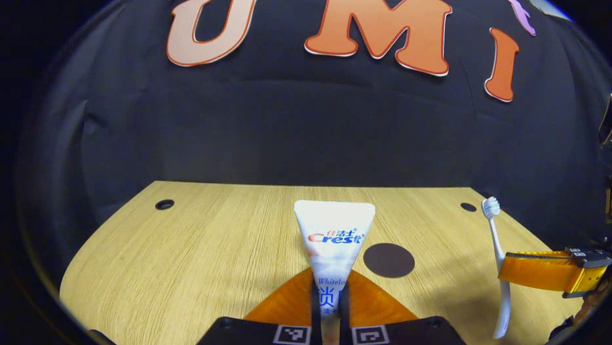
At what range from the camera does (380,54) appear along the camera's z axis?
1.325ft

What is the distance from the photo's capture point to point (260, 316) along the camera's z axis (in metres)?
0.072

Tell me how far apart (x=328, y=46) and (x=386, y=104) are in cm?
21.9

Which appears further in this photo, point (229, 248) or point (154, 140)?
point (154, 140)

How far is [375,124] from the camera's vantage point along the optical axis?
0.509 meters

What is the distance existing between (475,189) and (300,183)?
688 mm

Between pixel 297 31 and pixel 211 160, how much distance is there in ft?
1.470

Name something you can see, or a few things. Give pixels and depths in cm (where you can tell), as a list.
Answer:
- wooden desktop (200,255): 32.6 cm
- dark round coaster (388,260)
- white toothpaste tube (335,233)
- white toothbrush (497,239)
- black cloth wall (325,124): 51.0 cm

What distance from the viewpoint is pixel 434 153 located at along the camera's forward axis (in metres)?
0.545

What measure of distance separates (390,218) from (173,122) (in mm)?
648

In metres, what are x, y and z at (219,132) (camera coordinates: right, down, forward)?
(-0.231, -0.121, 0.518)

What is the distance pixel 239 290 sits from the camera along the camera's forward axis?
0.882 feet

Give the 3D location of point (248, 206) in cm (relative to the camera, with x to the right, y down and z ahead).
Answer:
(-14.4, 9.5, 50.2)

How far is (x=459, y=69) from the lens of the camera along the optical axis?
39.8 centimetres

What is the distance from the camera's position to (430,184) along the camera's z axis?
0.612 metres

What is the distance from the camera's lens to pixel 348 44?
39.8 centimetres

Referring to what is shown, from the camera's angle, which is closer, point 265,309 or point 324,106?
point 265,309

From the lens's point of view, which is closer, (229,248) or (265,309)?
(265,309)
